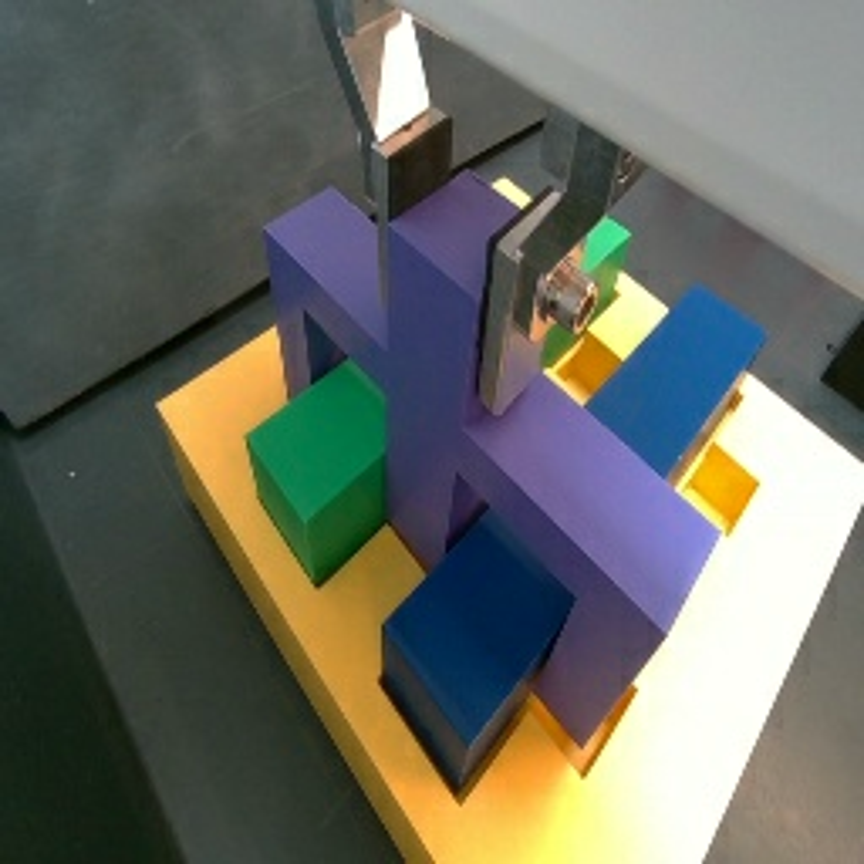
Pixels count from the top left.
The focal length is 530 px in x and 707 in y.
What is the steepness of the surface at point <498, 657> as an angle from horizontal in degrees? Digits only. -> 4
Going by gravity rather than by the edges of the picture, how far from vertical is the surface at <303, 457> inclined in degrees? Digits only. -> 89
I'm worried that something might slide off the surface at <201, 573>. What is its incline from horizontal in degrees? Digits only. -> 0
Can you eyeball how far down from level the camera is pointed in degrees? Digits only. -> 49
